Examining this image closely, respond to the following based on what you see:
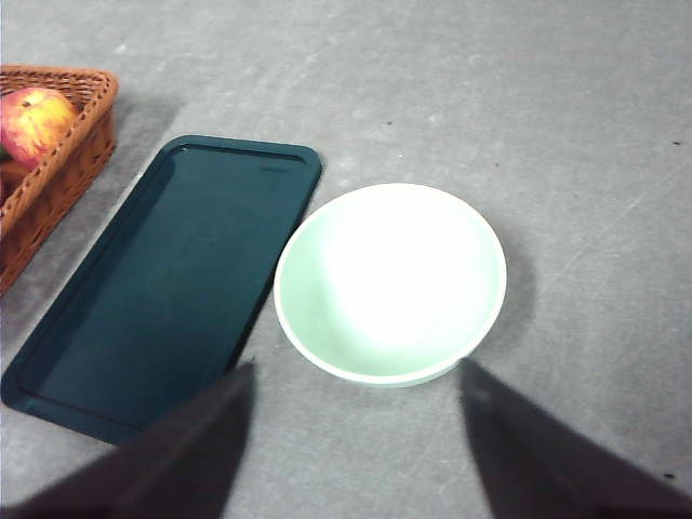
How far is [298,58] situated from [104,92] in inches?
7.63

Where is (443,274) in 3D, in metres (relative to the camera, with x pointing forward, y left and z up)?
(0.342, -0.062, -0.011)

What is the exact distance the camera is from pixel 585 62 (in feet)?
1.437

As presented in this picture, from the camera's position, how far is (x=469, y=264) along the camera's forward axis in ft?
1.035

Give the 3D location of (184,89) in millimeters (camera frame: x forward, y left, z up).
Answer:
(524, 182, 180)

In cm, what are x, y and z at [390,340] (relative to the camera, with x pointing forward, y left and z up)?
(32.3, -2.4, -5.4)

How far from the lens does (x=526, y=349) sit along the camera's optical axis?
30.3cm

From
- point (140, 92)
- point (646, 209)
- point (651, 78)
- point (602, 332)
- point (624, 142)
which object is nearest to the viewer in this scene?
point (602, 332)

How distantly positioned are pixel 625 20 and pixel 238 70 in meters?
0.386

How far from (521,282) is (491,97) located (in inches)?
7.47

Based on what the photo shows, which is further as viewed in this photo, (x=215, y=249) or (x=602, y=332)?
(x=215, y=249)

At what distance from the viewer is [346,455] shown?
286 millimetres

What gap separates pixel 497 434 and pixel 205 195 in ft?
1.217

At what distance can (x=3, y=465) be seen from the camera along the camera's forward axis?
1.040 feet

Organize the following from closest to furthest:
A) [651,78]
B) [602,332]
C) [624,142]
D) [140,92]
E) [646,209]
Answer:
[602,332]
[646,209]
[624,142]
[651,78]
[140,92]

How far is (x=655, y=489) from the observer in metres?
0.070

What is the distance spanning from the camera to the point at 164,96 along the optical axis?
522 millimetres

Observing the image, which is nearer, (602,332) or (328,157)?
(602,332)

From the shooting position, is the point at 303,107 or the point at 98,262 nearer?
the point at 98,262

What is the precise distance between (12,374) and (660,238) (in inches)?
18.04

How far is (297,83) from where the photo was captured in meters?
0.495

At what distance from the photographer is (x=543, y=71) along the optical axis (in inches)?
17.34

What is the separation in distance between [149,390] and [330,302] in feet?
0.436
